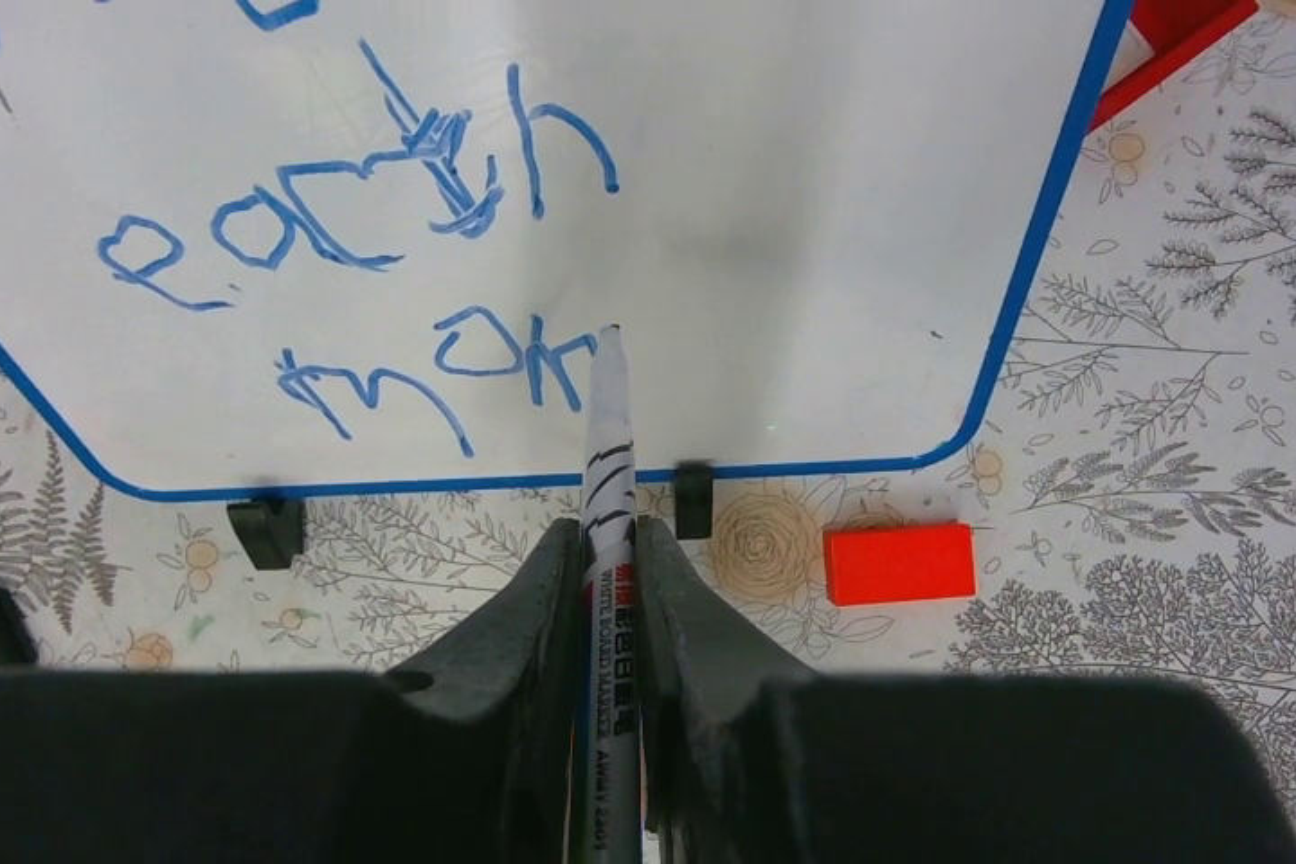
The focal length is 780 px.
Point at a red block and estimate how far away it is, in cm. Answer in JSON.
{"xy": [893, 566], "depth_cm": 27.5}
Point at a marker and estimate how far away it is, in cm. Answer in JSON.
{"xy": [607, 760], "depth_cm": 10.6}
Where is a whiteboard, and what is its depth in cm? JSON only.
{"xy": [283, 224], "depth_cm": 19.9}
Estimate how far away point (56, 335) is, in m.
0.223
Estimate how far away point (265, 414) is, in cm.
24.8
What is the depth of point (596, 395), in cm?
16.3
